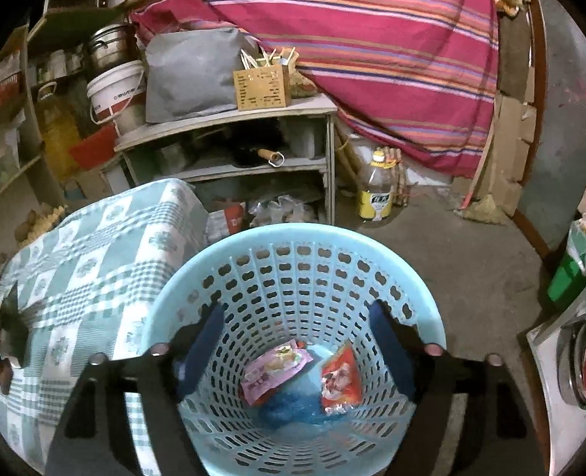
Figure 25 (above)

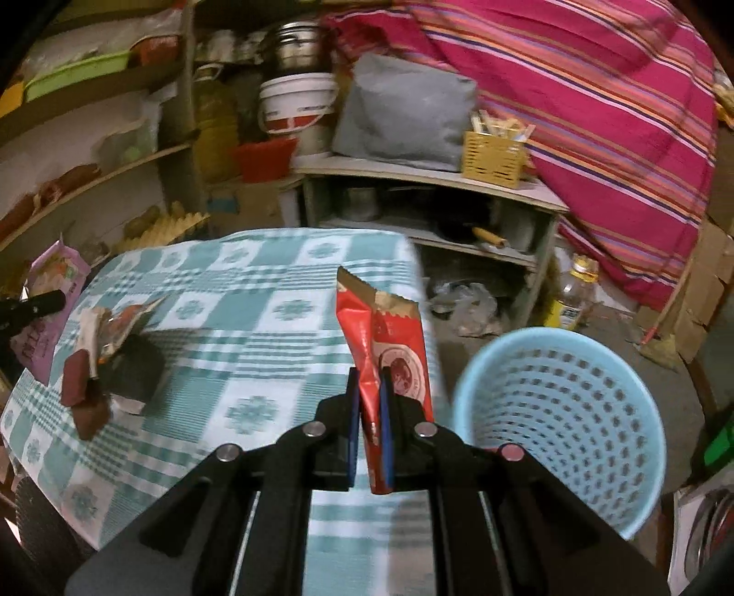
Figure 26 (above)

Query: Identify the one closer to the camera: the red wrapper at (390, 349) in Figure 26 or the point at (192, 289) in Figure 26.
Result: red wrapper at (390, 349) in Figure 26
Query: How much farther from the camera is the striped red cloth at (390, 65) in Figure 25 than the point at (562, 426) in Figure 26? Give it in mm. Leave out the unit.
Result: 427
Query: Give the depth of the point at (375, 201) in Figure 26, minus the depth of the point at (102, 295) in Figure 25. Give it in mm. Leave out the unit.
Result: 671
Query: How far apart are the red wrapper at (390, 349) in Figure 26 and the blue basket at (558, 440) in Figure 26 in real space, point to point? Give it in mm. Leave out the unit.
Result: 374
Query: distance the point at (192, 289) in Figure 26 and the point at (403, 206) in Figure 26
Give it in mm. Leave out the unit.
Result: 817
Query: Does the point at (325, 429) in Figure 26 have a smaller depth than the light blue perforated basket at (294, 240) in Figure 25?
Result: yes
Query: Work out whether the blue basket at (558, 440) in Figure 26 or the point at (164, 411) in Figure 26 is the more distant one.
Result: blue basket at (558, 440) in Figure 26
